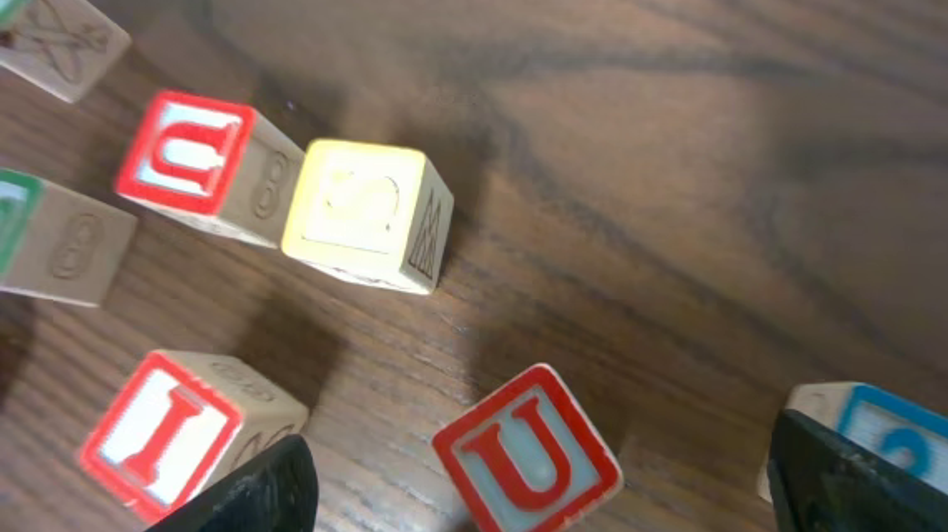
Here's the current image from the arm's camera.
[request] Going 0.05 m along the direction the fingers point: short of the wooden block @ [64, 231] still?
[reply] Yes.
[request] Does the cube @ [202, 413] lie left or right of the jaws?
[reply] left
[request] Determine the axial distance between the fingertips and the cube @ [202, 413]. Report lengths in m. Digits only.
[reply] 0.024
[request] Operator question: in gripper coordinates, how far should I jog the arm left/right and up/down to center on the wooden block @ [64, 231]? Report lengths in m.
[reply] left: 0.126, up: 0.022
